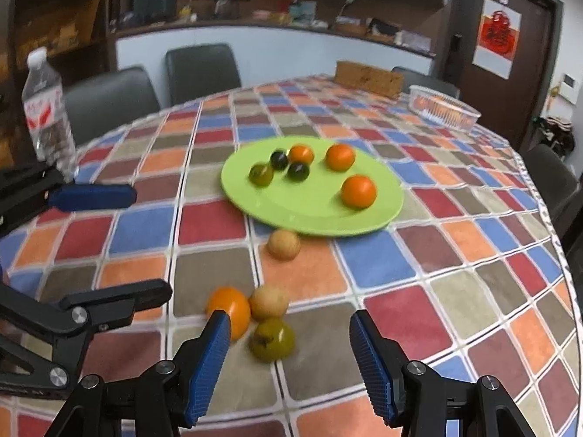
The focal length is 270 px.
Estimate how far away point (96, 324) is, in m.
0.087
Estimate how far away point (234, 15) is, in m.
1.262
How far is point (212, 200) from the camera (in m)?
0.296
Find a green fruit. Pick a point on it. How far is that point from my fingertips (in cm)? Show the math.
Where the fingertips would meet: at (292, 316), depth ≈ 12.9 cm
Green fruit: at (274, 339), depth ≈ 16.1 cm
Forward = object depth - fingertip depth = 16.1 - 12.9 = 3.2 cm
Right of the fingertips ≈ -1.1 cm
Down from the fingertips ≈ 2.4 cm
Straight-line distance = sqrt(forward^2 + right^2 + down^2) = sqrt(3.2^2 + (-1.1)^2 + 2.4^2) = 4.1 cm
